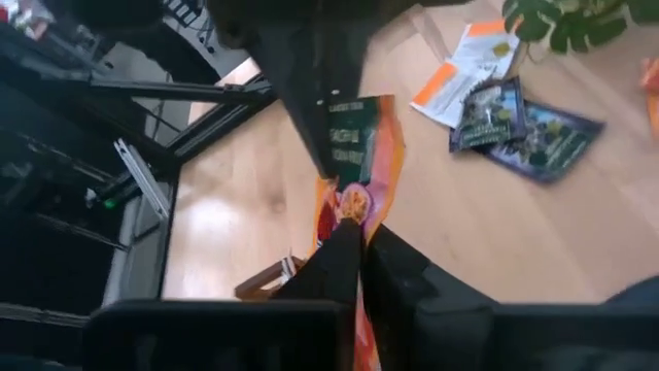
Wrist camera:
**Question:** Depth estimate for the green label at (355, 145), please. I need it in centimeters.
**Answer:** ~11.2 cm

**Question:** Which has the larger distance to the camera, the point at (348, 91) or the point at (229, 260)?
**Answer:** the point at (229, 260)

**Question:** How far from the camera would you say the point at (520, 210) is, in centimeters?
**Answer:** ~26.2 cm

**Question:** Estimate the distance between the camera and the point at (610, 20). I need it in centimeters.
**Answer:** ~26.2 cm

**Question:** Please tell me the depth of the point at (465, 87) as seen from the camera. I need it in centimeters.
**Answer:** ~34.1 cm

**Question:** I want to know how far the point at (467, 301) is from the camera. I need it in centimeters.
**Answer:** ~5.8 cm

